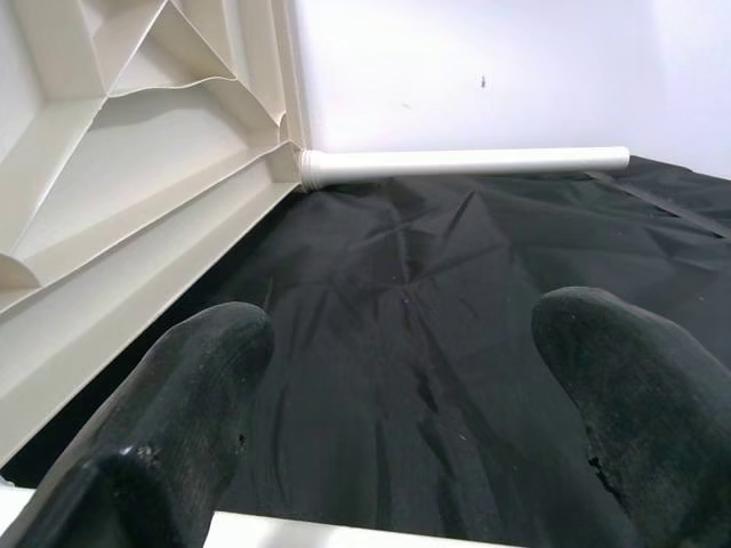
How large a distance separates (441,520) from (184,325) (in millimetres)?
116

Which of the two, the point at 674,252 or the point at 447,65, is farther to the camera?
the point at 447,65

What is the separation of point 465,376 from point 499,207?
0.28 metres

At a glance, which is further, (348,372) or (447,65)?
(447,65)

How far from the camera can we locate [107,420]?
6.0 centimetres

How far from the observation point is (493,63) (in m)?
0.54

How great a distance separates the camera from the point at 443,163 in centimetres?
57.4

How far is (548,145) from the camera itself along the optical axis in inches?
22.36

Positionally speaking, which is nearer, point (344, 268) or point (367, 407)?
point (367, 407)

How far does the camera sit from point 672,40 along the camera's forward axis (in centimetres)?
52.8

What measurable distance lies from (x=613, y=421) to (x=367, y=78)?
0.53 metres

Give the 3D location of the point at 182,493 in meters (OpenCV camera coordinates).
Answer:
(-0.025, 0.031, 0.063)

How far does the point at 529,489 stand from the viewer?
159mm

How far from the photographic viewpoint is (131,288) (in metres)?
0.28

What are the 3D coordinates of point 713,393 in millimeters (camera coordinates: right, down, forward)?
(46, 17, 61)

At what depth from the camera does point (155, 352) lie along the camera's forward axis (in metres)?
0.07

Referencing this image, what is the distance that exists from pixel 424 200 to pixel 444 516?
0.37 metres
